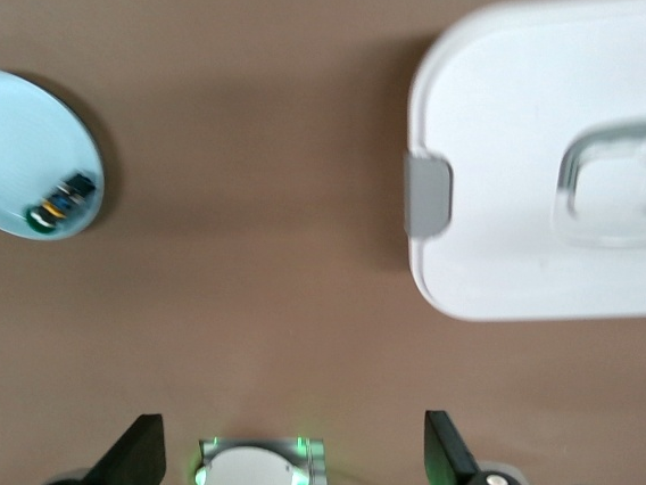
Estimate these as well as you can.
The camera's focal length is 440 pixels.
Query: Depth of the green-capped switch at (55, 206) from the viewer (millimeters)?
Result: about 473 millimeters
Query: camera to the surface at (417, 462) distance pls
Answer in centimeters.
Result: about 68.2 centimeters
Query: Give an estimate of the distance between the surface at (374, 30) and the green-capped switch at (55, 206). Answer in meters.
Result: about 0.377 meters
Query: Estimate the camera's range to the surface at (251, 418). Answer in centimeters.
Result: about 65.8 centimeters
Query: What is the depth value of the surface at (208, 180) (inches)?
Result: about 19.4 inches
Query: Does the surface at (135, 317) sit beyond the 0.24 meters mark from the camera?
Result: yes
